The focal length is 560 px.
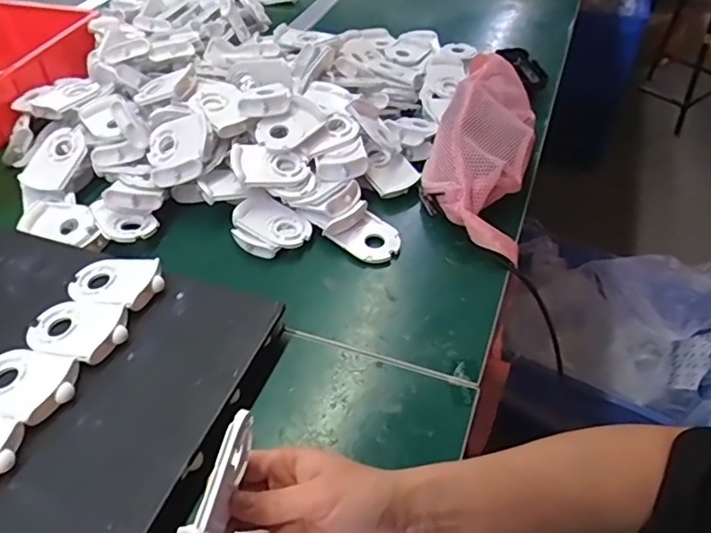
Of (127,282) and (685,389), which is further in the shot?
(685,389)

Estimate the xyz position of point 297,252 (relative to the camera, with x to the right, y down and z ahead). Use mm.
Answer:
(-63, -15, 613)

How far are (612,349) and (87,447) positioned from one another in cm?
107.7

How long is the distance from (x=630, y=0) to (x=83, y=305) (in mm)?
1632

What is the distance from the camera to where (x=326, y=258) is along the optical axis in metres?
0.601

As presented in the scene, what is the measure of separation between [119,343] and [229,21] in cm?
61.3

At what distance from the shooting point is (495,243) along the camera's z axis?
0.575 metres

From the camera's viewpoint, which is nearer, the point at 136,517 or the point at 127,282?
the point at 136,517

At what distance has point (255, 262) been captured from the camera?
60.0cm

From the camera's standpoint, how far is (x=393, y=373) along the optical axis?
0.492m

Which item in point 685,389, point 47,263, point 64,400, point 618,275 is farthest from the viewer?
point 618,275

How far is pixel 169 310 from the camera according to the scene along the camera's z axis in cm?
51.2

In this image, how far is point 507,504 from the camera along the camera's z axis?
368 millimetres

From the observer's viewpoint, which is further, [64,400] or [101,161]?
[101,161]

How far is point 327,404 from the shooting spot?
47.6 cm

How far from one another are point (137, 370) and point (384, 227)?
0.955 ft

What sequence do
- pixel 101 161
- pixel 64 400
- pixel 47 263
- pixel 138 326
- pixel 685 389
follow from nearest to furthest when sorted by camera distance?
pixel 64 400 → pixel 138 326 → pixel 47 263 → pixel 101 161 → pixel 685 389

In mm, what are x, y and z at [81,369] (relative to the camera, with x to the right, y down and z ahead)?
(-227, 85, 462)

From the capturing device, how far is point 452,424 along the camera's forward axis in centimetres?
45.2

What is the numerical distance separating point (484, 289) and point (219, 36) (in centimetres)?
59.1

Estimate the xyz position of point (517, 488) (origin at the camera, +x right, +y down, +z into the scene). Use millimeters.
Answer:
(107, 147, 369)

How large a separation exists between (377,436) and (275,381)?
0.105 meters

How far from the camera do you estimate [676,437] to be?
1.273 feet
